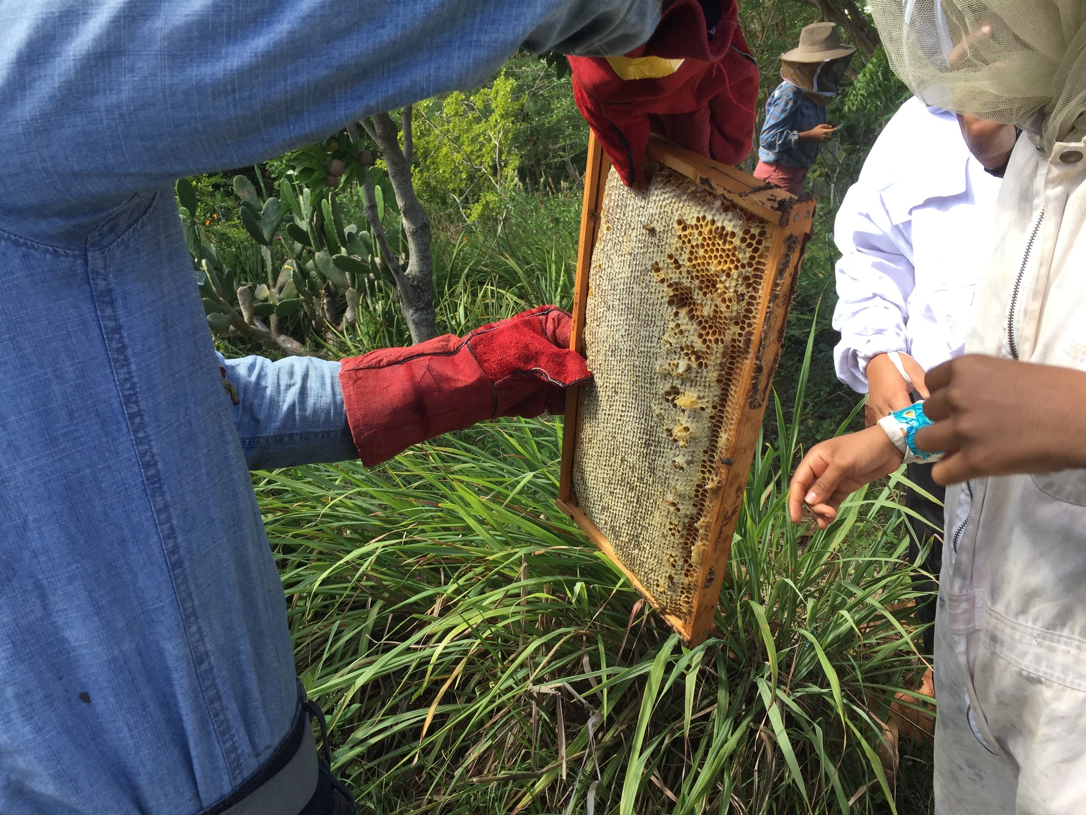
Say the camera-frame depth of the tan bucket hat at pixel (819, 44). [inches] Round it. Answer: Maybe 178 in.
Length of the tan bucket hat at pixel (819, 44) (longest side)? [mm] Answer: Somewhere around 340 mm.
